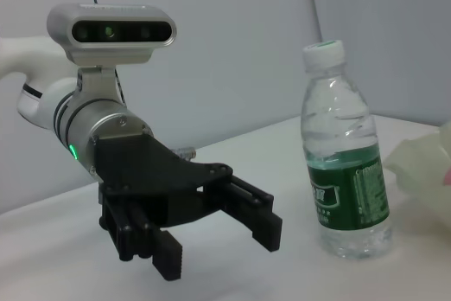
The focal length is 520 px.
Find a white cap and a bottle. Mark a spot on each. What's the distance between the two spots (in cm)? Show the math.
White cap: at (327, 54), depth: about 40.8 cm
Bottle: at (339, 131), depth: about 41.3 cm
Difference across the image: about 6.0 cm
Depth difference = 41.3 - 40.8 = 0.5 cm
Straight-line distance = sqrt(difference across the image^2 + depth difference^2) = sqrt(6.0^2 + 0.5^2) = 6.0 cm
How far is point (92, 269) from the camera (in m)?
0.53
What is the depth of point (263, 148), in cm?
79.9
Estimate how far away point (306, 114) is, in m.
0.43
